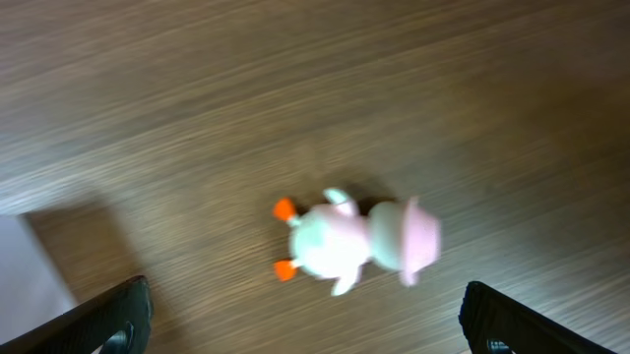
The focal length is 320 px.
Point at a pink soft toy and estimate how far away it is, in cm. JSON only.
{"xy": [338, 240], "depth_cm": 21.8}
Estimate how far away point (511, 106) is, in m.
0.282
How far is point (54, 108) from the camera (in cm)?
23.8
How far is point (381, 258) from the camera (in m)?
0.226
